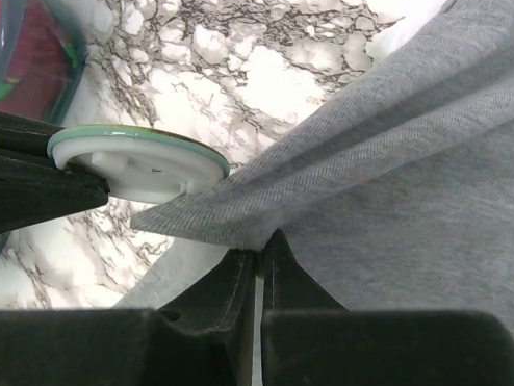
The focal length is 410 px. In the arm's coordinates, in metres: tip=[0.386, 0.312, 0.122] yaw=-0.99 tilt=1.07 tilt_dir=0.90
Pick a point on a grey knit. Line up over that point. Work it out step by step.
Grey knit: pixel (446, 184)
Spot straight below the gripper: (262, 240)
Gap right in the picture ≈ 0.053 m
Gap up in the picture ≈ 0.024 m
Picture right, in the arm's axes = (cos(yaw), sin(yaw)) = (cos(-0.99), sin(-0.99)) = (0.549, -0.836)
Picture up, in the arm's axes = (-sin(yaw), cos(yaw)) = (0.836, 0.549)
Move = gap right × picture right + gap up × picture up = 0.053 × (0.549, -0.836) + 0.024 × (0.836, 0.549) = (0.049, -0.031) m
Target = tip + move = (0.386, 0.312) + (0.049, -0.031) = (0.435, 0.281) m
Distance to move = √(0.049² + (-0.031)²) = 0.058 m
Already lined up (within 0.02 m)? 0.058 ≥ 0.02, so no
